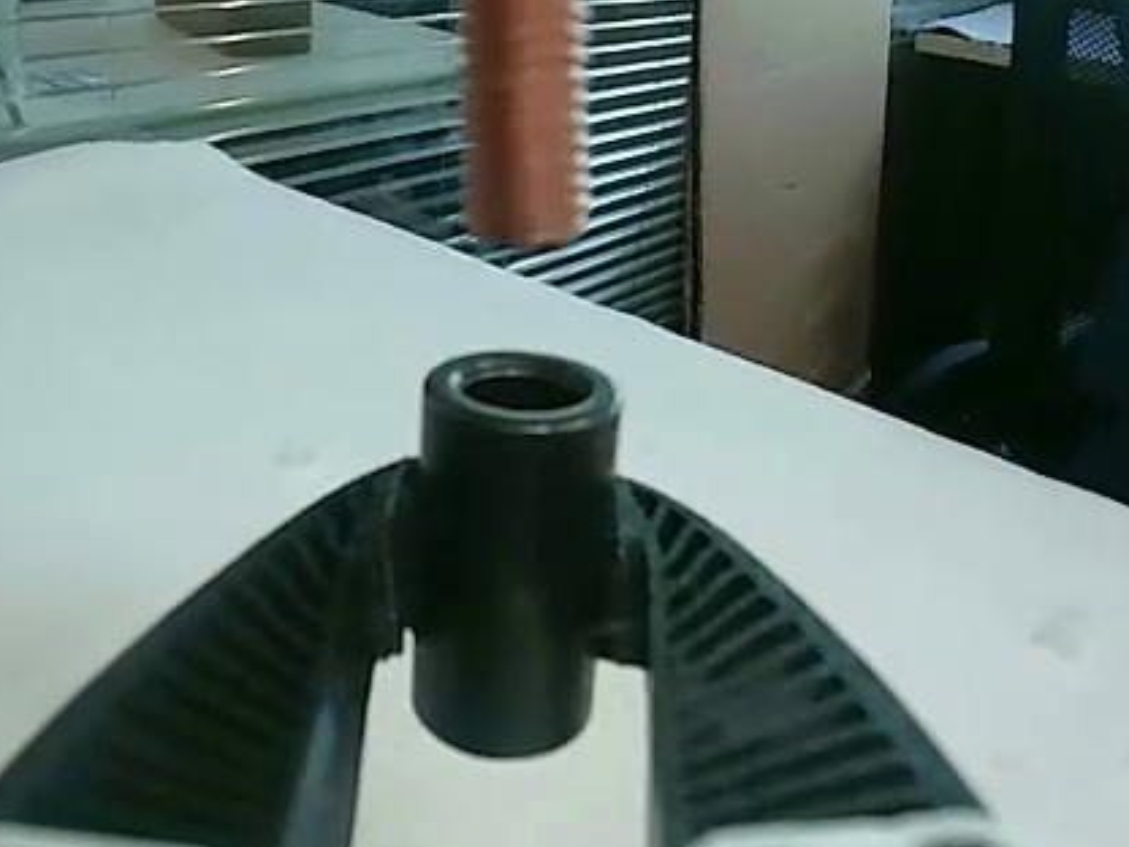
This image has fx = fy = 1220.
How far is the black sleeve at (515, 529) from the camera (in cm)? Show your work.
Actual size ≈ 4.5 cm
Edge pixels: (496, 351), (541, 756)
Size in the image = √((541 − 496)² + (756 − 351)²) = 407 px
Depth = focal length × actual size / size in the image = 1220 × 4.5 / 407 = 13.5 cm
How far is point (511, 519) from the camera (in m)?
0.126
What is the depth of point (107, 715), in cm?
9.5
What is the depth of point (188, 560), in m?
0.397
